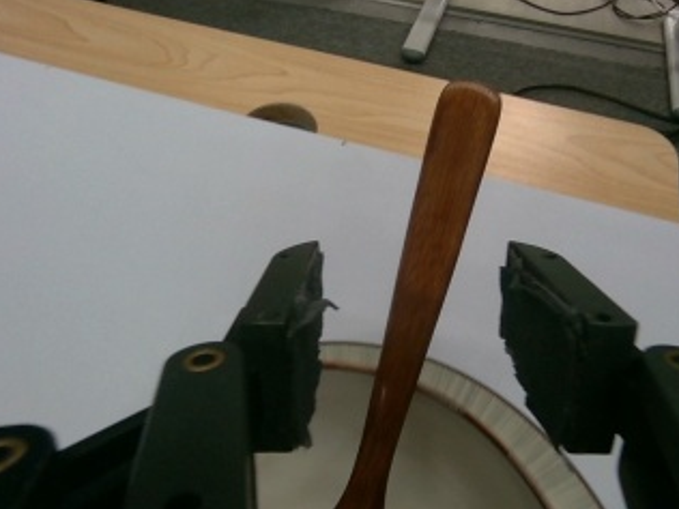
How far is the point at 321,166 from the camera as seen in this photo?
258 mm

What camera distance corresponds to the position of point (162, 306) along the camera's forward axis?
217 millimetres

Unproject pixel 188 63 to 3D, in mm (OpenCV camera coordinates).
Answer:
(-109, -138, 345)

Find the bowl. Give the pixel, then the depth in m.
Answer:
(499, 424), 0.112 m

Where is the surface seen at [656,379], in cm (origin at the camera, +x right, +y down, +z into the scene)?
(4.3, 1.7, 6.0)

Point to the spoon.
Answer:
(432,284)

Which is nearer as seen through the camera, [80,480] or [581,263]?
[80,480]

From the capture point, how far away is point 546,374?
0.079 metres

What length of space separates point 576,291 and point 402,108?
258 millimetres

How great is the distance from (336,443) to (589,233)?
0.554 feet

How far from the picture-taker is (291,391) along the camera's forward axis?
7.5cm

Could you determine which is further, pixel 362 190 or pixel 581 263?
pixel 362 190

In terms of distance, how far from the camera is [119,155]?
0.267 metres

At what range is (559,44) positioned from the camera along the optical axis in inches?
55.53

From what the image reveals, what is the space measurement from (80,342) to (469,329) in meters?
0.169

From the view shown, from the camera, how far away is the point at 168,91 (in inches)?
12.96

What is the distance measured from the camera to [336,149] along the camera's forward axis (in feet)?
0.867

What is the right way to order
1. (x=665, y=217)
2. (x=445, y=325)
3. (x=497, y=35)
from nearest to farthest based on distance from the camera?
(x=445, y=325), (x=665, y=217), (x=497, y=35)

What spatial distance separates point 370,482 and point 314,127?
236 millimetres
